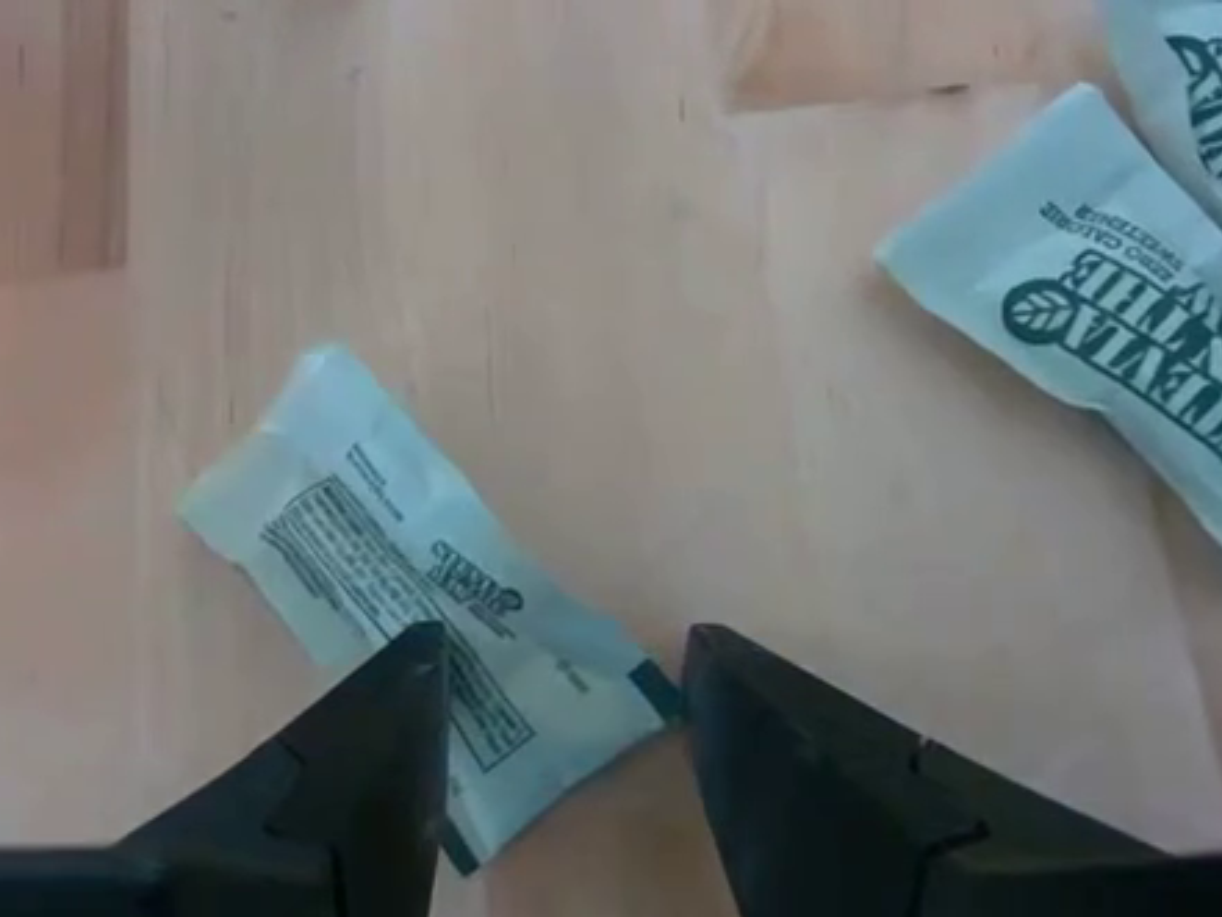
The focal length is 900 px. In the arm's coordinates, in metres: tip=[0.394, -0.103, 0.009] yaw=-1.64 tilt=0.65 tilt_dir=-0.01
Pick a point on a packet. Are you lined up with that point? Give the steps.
Packet: at (422, 588)
Going straight down, the gripper lands at: (572, 664)
Gap right in the picture ~ -0.018 m
Gap up in the picture ~ 0.009 m
Picture right, in the arm's axes = (cos(yaw), sin(yaw)) = (cos(-1.64), sin(-1.64)) = (-0.069, -0.998)
Picture up, in the arm's axes = (-sin(yaw), cos(yaw)) = (0.998, -0.069)
Move = gap right * picture right + gap up * picture up = -0.018 * (-0.069, -0.998) + 0.009 * (0.998, -0.069) = (0.010, 0.017) m
New position = tip + move = (0.394, -0.103) + (0.010, 0.017) = (0.404, -0.086) m
Length of the move = sqrt(0.010**2 + 0.017**2) = 0.01972 m
Lined up (within 0.02 m)? 0.01972 < 0.02, so yes
